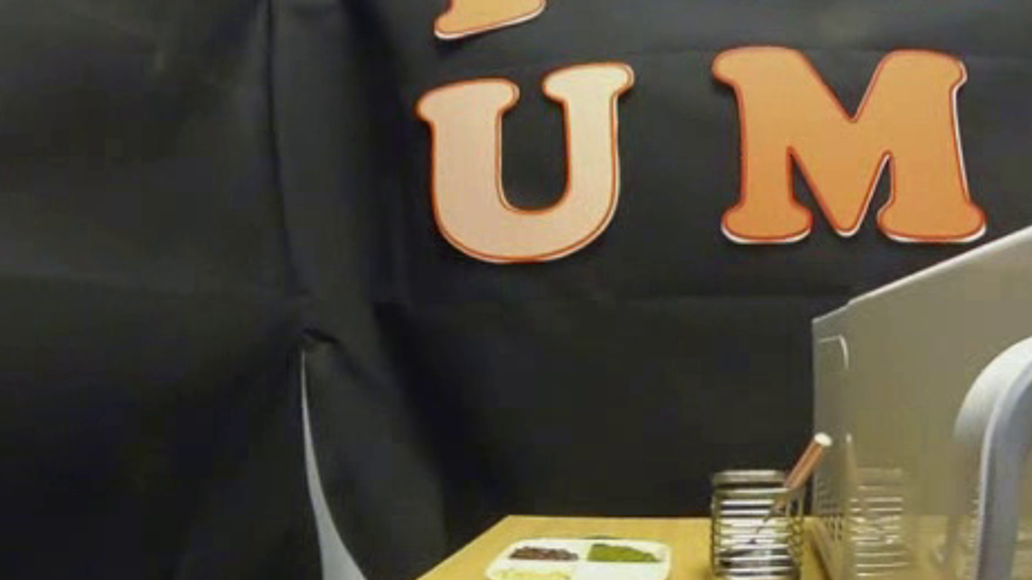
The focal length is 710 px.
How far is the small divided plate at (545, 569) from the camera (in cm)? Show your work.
Real size ≈ 16.1 cm
Edges: (491, 564), (670, 570)
Apparent size = √((670 - 491)² + (570 - 564)²) = 179 px
Distance = focal length · real size / apparent size = 710 · 16.1 / 179 = 63.9 cm
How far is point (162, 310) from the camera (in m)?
0.76
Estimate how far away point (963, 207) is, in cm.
84.4
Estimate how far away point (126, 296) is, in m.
0.71
